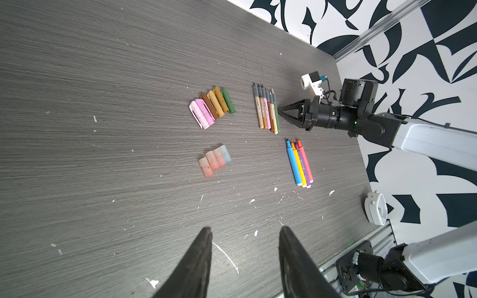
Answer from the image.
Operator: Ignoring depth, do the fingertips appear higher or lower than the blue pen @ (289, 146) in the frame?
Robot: lower
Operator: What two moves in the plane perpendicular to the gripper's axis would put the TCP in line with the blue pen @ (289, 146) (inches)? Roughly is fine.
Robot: right: 5 in, then down: 5 in
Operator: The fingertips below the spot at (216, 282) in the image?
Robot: no
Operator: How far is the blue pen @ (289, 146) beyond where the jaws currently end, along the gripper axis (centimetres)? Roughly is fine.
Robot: 35 cm
